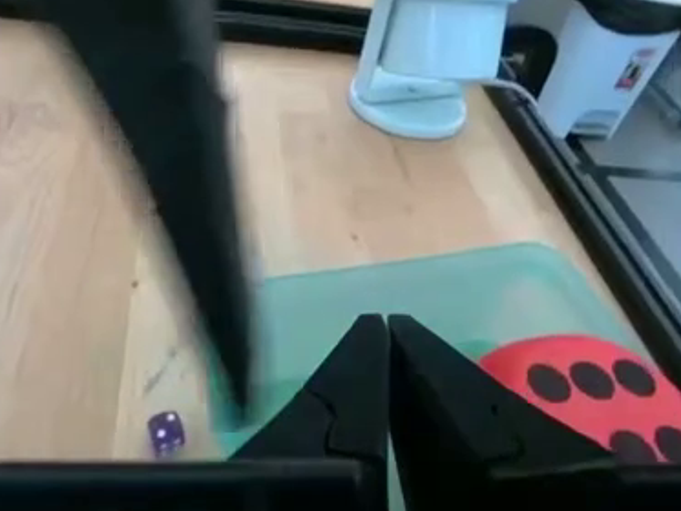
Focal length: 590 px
From the viewpoint of this shot, is point (486, 42) under 20cm away? Return a boolean.

False

From the viewpoint of this shot, is point (77, 375) under 10cm away? Return a boolean.

False

From the viewpoint of this shot, is point (577, 382) under 43cm away? Return a boolean.

True

From the viewpoint of this shot, is point (415, 395) under 5.6cm away? Return a boolean.

False

From the viewpoint of this shot, is point (453, 157) under 24cm away? Return a boolean.

False

From the viewpoint of this shot, is point (183, 261) under 4cm away? Return a boolean.

False

